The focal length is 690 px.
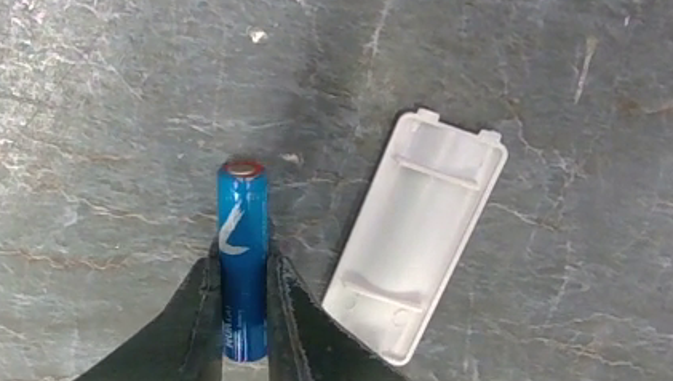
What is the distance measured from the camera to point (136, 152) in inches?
5.55

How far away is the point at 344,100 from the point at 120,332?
0.241 feet

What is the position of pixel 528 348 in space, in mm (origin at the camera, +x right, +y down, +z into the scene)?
(43, 36, 165)

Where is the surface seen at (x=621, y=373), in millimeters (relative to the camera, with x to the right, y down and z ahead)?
(66, 43, 170)

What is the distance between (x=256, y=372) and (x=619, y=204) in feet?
0.290

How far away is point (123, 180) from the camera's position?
0.468 feet

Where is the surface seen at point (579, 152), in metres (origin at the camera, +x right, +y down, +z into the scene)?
(0.050, -0.008, 0.150)

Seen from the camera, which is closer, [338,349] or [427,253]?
[338,349]

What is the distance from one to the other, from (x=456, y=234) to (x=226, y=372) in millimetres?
62

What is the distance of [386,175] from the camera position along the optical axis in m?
0.146

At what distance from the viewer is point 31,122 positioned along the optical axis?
5.37 inches

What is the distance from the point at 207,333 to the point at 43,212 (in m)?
0.064

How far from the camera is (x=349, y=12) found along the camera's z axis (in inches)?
5.35

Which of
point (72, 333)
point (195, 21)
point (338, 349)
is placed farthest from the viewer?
point (72, 333)

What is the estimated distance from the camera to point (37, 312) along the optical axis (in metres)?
0.151

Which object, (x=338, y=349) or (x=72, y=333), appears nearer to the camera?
(x=338, y=349)

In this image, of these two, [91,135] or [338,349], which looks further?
[91,135]

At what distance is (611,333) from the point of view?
0.166m

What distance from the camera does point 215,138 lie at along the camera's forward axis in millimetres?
142

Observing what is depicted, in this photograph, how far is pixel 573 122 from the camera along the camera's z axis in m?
0.148

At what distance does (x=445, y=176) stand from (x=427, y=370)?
0.158 feet

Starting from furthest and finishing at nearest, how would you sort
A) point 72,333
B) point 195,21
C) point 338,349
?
point 72,333, point 195,21, point 338,349

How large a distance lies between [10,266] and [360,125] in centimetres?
8.3
